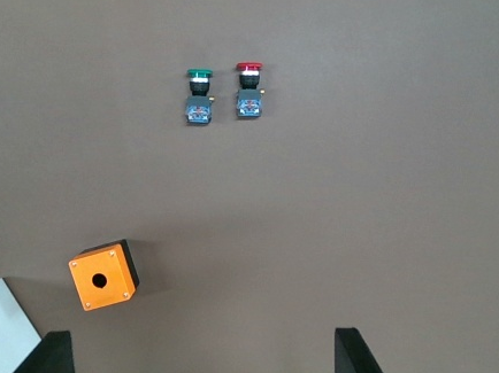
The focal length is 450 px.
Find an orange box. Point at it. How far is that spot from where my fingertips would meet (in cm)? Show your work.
Where the fingertips would meet: pixel (204, 336), depth ≈ 16.4 cm
Orange box: pixel (105, 273), depth ≈ 64.0 cm
Forward = object depth - fingertip depth = 64.0 - 16.4 = 47.6 cm
Right of the fingertips ≈ -17.4 cm
Down from the fingertips ≈ 8.3 cm
Distance = sqrt(forward^2 + right^2 + down^2) = sqrt(47.6^2 + (-17.4)^2 + 8.3^2) = 51.4 cm
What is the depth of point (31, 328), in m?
0.704
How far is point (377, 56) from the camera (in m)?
0.661
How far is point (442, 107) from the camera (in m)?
0.667
